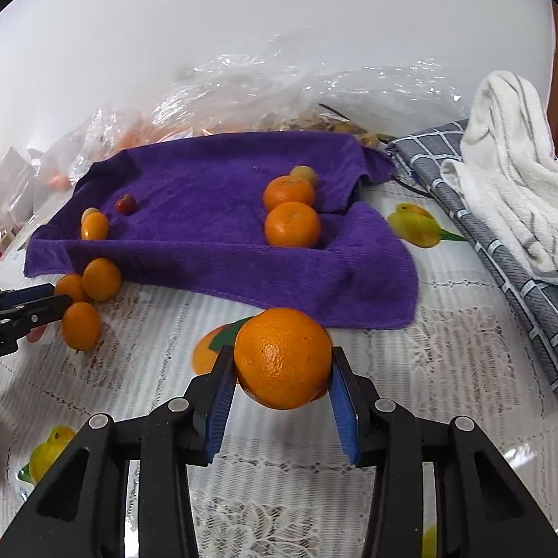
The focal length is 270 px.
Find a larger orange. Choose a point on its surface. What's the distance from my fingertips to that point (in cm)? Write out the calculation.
Where the fingertips would meet: pixel (283, 359), depth ~ 12.9 cm
Larger orange: pixel (282, 349), depth ~ 9.9 cm
Ahead = object depth - fingertip depth = 9.9 - 12.9 = -3.0 cm
Right of the fingertips ~ -0.1 cm
Down from the fingertips ~ -1.3 cm
Distance = sqrt(ahead**2 + right**2 + down**2) = sqrt((-3.0)**2 + (-0.1)**2 + (-1.3)**2) = 3.3 cm
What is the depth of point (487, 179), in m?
0.17
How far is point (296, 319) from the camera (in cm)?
10.8
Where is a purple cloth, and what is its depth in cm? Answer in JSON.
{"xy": [193, 233], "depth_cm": 22.4}
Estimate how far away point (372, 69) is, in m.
0.22
